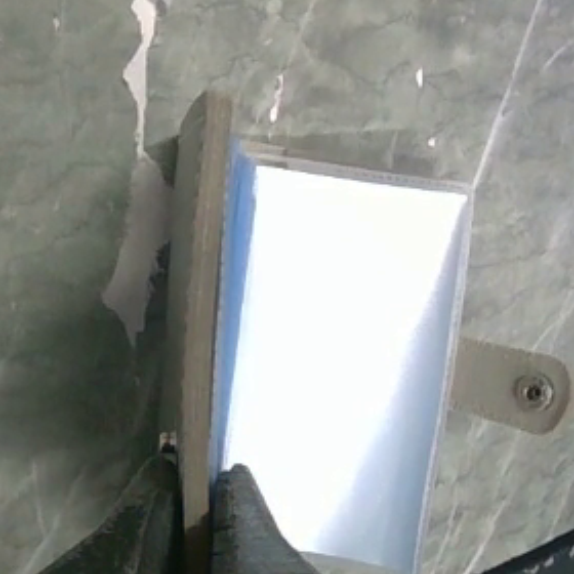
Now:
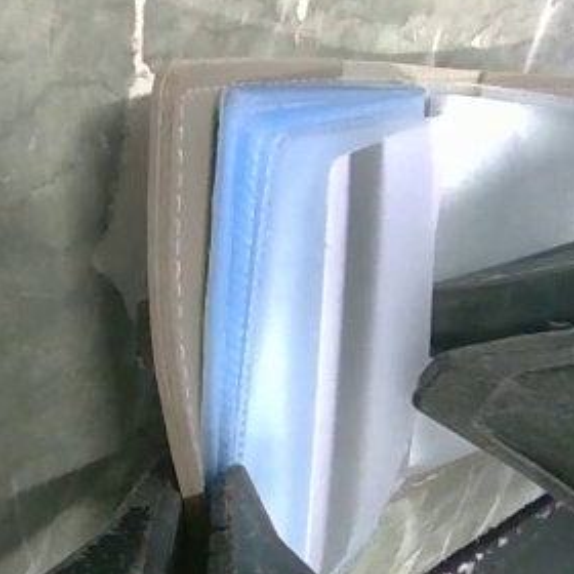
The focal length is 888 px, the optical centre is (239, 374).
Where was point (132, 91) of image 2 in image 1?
[134, 171]
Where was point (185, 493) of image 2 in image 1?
on the gripper
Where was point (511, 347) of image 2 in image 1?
moved
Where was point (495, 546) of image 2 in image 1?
out of view
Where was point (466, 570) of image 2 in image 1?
out of view
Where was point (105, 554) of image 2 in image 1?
on the gripper
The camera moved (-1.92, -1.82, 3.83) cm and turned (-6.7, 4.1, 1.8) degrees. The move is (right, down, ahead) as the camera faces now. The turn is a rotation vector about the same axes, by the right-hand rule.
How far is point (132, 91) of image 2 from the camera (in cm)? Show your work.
Match in image 1: (134, 171)
Lens distortion: small
Without the rotation = (134, 171) rotated by (6.7, -4.1, -1.8) degrees = (56, 60)
Disparity in x = 56 - 132 = -76 px
Pixels from centre = 56 - 239 = -183 px
Depth = (focal length * move right - pixels from centre * move ahead) / disparity = (888 * (-1.92) - (-183) * 3.83) / (-76) = (-1704.96 - (-700.89)) / (-76) = -1004.07 / (-76) = 13.2 cm
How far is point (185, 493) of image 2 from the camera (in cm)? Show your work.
Match in image 1: it moves with the camera, so can't triangulate
Depth by eye ≈ 12.8 cm
